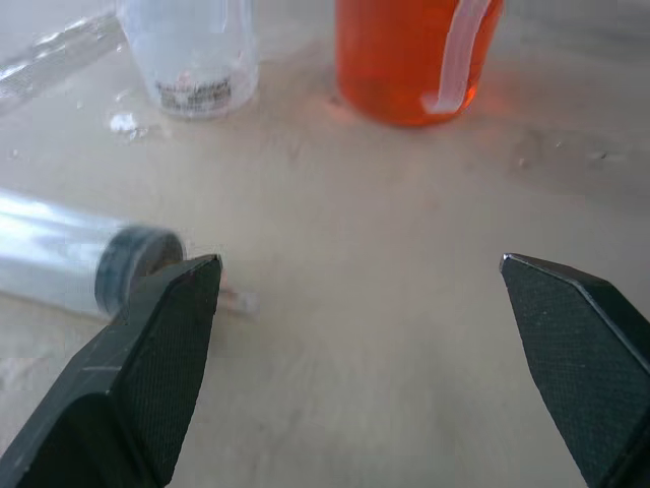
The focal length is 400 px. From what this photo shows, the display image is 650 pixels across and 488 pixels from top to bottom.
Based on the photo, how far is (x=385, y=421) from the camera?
0.116m

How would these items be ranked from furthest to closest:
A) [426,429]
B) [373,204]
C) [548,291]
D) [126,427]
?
[373,204] > [426,429] > [548,291] > [126,427]

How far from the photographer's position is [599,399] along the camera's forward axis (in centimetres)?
6.5

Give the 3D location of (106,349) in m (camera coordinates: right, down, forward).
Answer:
(-0.034, 0.016, 0.062)

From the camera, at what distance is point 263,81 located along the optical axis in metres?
0.232

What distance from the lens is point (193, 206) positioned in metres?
0.168

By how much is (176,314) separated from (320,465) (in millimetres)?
65

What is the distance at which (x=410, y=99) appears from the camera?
19.8 centimetres

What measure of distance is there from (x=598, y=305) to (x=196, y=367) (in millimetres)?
75

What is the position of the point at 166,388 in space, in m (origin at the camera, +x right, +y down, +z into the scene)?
(-0.027, 0.025, 0.068)

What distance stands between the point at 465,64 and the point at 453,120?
2.9 centimetres

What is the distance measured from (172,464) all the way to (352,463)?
0.058 m

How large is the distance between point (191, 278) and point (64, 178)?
134mm

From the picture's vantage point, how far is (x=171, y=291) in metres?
0.074

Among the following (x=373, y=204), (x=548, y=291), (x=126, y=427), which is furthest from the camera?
(x=373, y=204)

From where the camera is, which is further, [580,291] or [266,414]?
[266,414]

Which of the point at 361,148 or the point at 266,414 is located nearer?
the point at 266,414

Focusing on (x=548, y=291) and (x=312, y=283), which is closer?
(x=548, y=291)

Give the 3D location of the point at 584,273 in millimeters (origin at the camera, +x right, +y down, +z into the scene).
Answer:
(51, 6, 78)

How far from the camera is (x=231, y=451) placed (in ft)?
0.360

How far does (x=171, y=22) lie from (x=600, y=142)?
0.212 metres

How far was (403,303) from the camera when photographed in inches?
5.45

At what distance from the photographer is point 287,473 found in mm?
108
